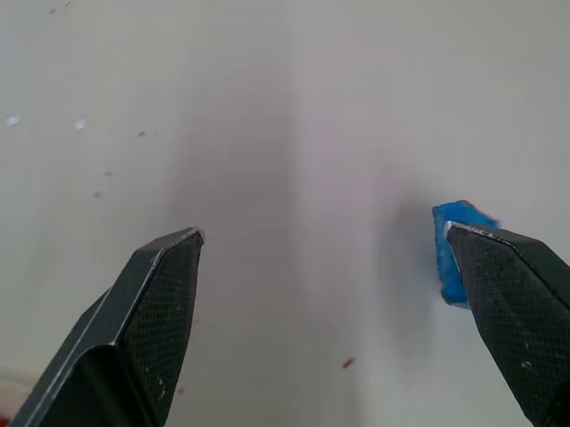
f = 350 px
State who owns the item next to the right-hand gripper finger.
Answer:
I can't tell from the photo who owns it.
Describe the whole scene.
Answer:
Two dark, textured gripper fingers reach in from the lower left and right over a pale surface dotted with small specks. A small bright blue object sits partly behind the right finger, and something blurry with pale and red parts shows at the lower left corner.
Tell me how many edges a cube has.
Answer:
A cube has 12 edges.
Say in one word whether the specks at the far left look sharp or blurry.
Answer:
Blurry
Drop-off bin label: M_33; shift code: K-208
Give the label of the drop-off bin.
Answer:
The drop-off bin's label is M_33.
Does the point at x=484, y=270 appear closer to the camera than the blue block @ x=448, y=272 in this picture?
Answer:
Yes.
